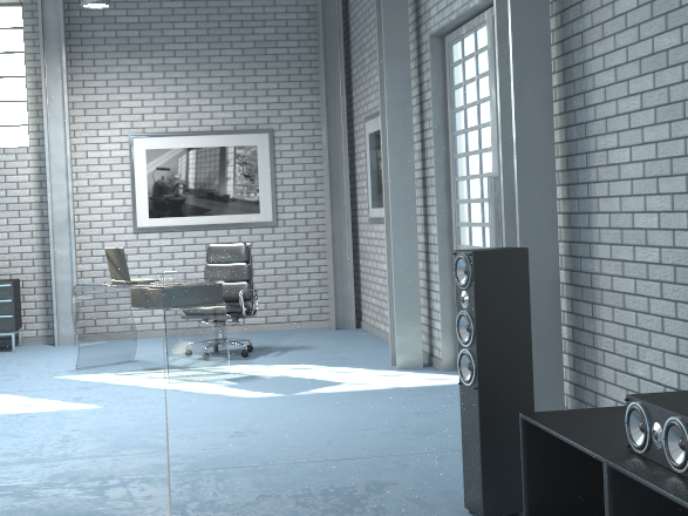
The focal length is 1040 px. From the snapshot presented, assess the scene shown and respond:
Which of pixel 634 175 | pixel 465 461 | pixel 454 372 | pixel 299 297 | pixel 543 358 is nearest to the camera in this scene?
pixel 465 461

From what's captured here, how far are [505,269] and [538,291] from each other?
1160 millimetres

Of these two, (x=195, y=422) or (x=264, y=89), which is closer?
(x=195, y=422)

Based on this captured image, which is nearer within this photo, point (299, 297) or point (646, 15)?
point (646, 15)

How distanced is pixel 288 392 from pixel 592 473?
12.0 ft

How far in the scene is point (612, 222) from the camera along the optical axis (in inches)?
188

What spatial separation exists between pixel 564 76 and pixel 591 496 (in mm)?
2348

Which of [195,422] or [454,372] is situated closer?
[195,422]

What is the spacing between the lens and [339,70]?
10.7m

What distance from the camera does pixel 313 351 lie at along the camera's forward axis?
361 inches

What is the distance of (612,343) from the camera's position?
15.9 feet

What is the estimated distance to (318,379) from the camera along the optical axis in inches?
300

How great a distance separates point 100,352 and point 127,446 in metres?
3.23

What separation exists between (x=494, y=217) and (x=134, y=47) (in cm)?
533

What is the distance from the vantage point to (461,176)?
24.5ft

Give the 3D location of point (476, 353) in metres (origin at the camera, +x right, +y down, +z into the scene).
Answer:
(0.50, 0.36, 4.01)

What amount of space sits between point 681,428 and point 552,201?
8.34 ft

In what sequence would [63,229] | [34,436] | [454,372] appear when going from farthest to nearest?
[63,229]
[454,372]
[34,436]

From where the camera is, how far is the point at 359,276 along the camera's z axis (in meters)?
10.8

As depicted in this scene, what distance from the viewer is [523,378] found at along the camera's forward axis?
13.4 feet

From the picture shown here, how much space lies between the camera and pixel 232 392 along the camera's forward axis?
23.6ft

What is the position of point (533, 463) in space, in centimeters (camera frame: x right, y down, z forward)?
(65, 71, 363)

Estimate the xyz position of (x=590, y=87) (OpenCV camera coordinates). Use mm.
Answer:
(1155, -804, 4945)
